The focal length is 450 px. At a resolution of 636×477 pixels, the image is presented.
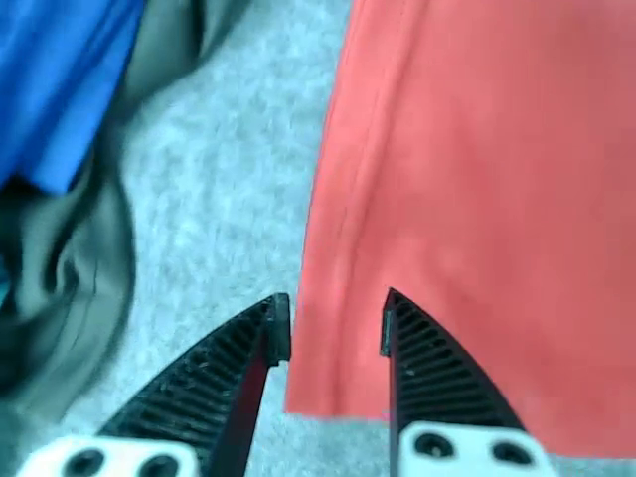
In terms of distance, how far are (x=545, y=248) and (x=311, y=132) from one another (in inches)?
3.40

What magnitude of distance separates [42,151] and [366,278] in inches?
4.18

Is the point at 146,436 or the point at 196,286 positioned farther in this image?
the point at 196,286

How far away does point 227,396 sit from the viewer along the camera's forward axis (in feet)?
0.291

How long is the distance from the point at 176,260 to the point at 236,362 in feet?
0.229

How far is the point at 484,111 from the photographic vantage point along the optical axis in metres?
0.142

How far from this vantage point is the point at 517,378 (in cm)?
15.4

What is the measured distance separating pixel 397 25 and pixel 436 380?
0.101 m

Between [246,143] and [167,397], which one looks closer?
[167,397]

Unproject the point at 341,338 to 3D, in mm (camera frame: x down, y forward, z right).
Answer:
(37, 158, 12)

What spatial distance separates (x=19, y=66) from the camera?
0.112 metres

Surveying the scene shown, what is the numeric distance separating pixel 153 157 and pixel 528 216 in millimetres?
125

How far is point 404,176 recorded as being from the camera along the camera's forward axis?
148 millimetres

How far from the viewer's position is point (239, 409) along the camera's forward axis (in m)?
0.092

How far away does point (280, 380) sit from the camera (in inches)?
6.96

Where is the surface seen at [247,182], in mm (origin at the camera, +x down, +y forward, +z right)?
(-17, 155, -20)

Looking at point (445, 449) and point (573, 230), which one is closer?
point (445, 449)

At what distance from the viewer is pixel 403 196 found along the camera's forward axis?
149mm

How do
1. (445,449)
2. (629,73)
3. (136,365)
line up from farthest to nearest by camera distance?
(136,365) → (629,73) → (445,449)

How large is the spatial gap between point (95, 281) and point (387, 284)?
0.099 meters

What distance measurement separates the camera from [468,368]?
9.5 centimetres

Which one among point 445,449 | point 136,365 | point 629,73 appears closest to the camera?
point 445,449

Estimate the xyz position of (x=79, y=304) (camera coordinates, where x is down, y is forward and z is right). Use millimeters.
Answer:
(25, 159, -79)
